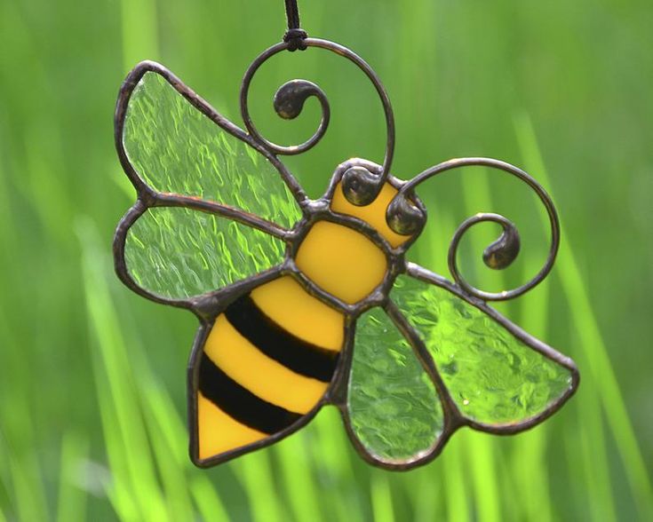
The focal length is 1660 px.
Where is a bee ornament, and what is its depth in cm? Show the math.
Location: (316, 283)
Endpoints: (117, 130), (522, 429)
Size in pixels = √((522 - 117)² + (429 - 130)²) = 503 px
Actual size ≈ 10.3 cm
Distance = focal length · actual size / size in pixels = 1660 · 10.3 / 503 = 34.0 cm
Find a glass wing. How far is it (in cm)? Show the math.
Location: (486, 358)
Endpoints: (395, 283), (552, 411)
Size in pixels = √((552 - 395)² + (411 - 283)²) = 203 px
Actual size ≈ 4.1 cm
Distance = focal length · actual size / size in pixels = 1660 · 4.1 / 203 = 33.5 cm
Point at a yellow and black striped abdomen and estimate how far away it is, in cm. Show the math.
Location: (265, 365)
Endpoints: (201, 459), (313, 297)
Size in pixels = √((313 - 201)² + (459 - 297)²) = 197 px
Actual size ≈ 4.0 cm
Distance = focal length · actual size / size in pixels = 1660 · 4.0 / 197 = 33.7 cm
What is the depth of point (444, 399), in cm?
34.0
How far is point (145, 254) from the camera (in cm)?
33.9
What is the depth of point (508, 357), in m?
0.34
